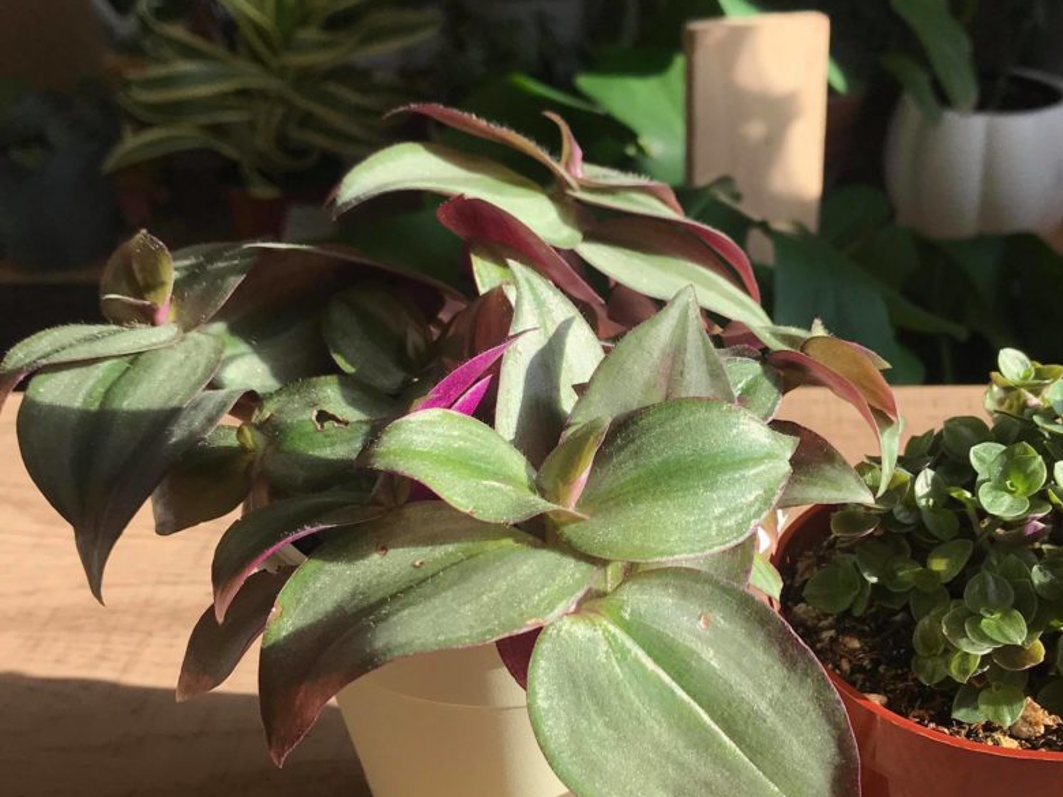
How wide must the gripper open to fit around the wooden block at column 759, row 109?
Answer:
~46 millimetres
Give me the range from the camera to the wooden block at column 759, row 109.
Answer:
~695 millimetres
